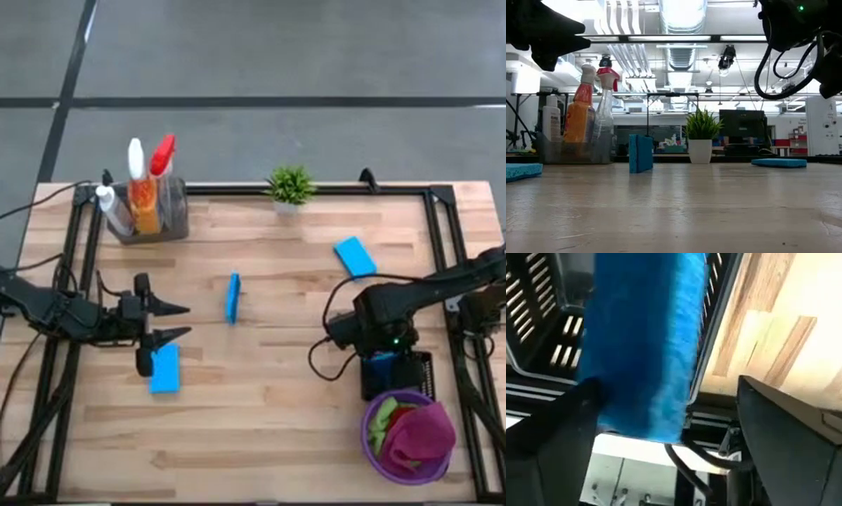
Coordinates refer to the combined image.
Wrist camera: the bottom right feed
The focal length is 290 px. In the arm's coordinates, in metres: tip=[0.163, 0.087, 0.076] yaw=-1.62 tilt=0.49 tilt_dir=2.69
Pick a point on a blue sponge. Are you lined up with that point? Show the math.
Blue sponge: at (643, 302)
Spot straight below the gripper: (674, 393)
Gap right in the picture ≈ -0.015 m
Gap up in the picture ≈ 0.028 m
Picture right, in the arm's axes = (cos(yaw), sin(yaw)) = (cos(-1.62), sin(-1.62)) = (-0.049, -0.999)
Picture up, in the arm's axes = (-sin(yaw), cos(yaw)) = (0.999, -0.049)
Move = gap right × picture right + gap up × picture up = -0.015 × (-0.049, -0.999) + 0.028 × (0.999, -0.049) = (0.029, 0.014) m
New position = tip + move = (0.163, 0.087) + (0.029, 0.014) = (0.192, 0.101) m
Distance to move = √(0.029² + 0.014²) = 0.032 m
Lined up (within 0.02 m)? 0.032 ≥ 0.02, so no
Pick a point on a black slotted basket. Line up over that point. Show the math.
Black slotted basket: at (534, 302)
Spot straight below the gripper: (674, 393)
Gap right in the picture ≈ -0.092 m
Gap up in the picture ≈ -0.016 m, ignoring height (the point only appears above the landing spot because of the viewpoint)
Picture right, in the arm's axes = (cos(yaw), sin(yaw)) = (cos(-1.62), sin(-1.62)) = (-0.049, -0.999)
Picture up, in the arm's axes = (-sin(yaw), cos(yaw)) = (0.999, -0.049)
Move = gap right × picture right + gap up × picture up = -0.092 × (-0.049, -0.999) + (-0.016) × (0.999, -0.049) = (-0.011, 0.093) m
New position = tip + move = (0.163, 0.087) + (-0.011, 0.093) = (0.152, 0.180) m
Distance to move = √((-0.011)² + 0.093²) = 0.094 m
Lined up already (within 0.02 m)? 0.094 ≥ 0.02, so no
